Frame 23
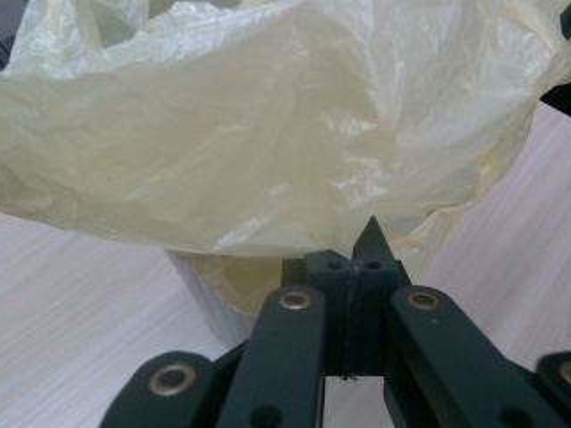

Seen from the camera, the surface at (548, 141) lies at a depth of 528 millimeters.
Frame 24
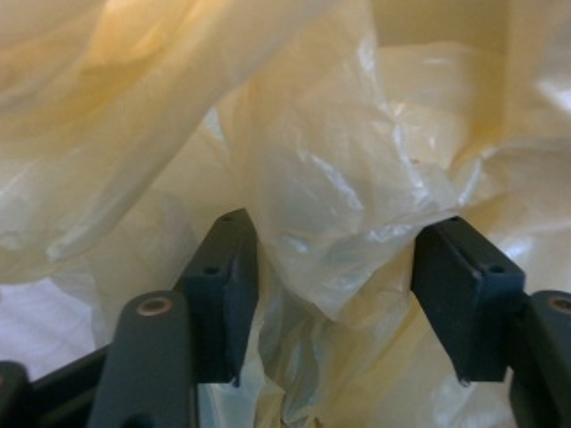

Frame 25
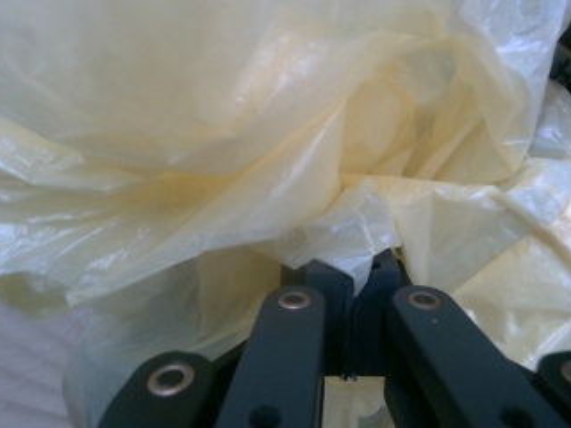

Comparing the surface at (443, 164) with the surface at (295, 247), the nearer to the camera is the surface at (295, 247).
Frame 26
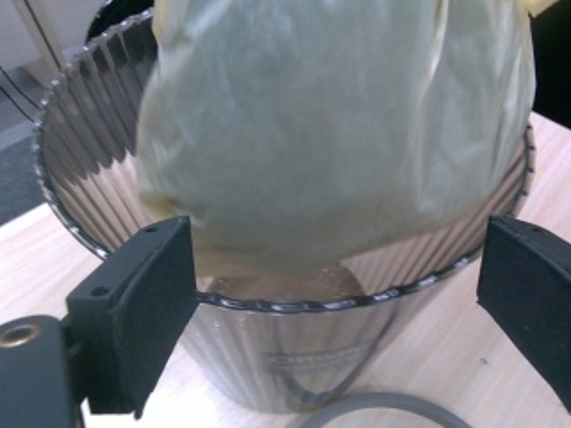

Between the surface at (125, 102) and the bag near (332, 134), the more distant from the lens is the surface at (125, 102).
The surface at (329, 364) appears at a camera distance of 175 millimeters.
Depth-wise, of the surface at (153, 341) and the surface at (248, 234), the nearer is the surface at (153, 341).
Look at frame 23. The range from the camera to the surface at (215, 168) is 97 millimeters.
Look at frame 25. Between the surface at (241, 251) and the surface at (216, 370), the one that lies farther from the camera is the surface at (241, 251).
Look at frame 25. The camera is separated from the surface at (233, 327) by 122 millimeters.
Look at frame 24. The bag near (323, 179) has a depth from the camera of 81 millimeters.
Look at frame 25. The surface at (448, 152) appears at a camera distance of 110 millimeters.
